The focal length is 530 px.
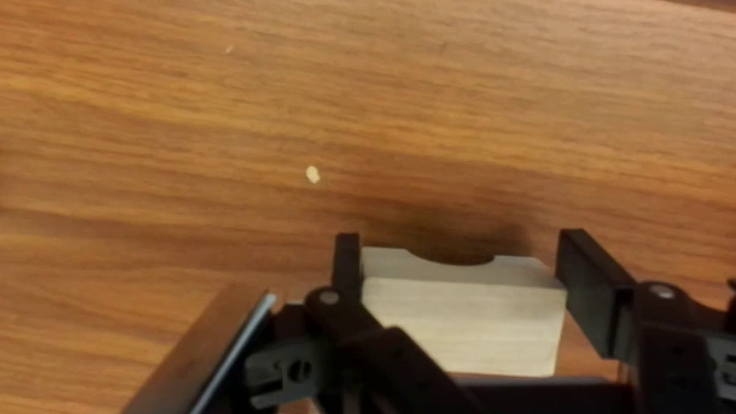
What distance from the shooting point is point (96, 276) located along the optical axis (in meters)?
0.182

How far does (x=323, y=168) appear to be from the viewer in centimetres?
17.3

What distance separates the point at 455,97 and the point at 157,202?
0.102 meters

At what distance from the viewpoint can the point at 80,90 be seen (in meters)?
0.168

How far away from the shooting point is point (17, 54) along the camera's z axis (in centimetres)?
16.5

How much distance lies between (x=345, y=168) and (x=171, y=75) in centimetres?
6.1

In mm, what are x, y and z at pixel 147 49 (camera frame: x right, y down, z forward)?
(-68, -49, 164)

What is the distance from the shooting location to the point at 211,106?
0.552ft

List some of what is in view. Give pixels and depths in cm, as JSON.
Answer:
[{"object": "pale bridge block", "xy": [484, 319], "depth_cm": 15.0}, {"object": "table", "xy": [128, 86], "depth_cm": 16.7}]

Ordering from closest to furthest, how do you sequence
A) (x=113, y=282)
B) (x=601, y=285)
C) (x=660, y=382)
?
(x=660, y=382) → (x=601, y=285) → (x=113, y=282)

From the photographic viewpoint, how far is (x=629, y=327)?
11.9 cm

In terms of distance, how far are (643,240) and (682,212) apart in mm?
15

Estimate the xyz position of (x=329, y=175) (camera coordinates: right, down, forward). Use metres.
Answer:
(-0.013, -0.010, 0.173)

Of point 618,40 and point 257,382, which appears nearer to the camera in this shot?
point 257,382

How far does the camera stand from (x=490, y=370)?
151mm

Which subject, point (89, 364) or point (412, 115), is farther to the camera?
point (89, 364)

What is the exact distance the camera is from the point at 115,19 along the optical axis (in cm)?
16.3

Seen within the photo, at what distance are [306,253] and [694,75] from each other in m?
0.135
